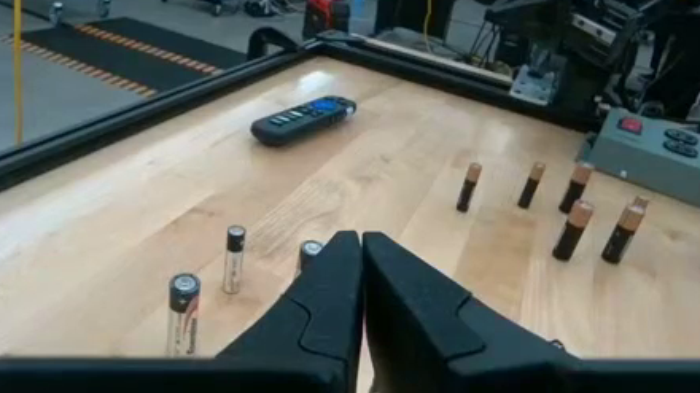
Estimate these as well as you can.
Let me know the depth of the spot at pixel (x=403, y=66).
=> 78.1cm.
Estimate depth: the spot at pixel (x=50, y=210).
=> 35.5cm.
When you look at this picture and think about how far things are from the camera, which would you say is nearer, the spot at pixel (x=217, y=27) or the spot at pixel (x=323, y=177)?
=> The spot at pixel (x=323, y=177).
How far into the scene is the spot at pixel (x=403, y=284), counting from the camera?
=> 8.2cm.
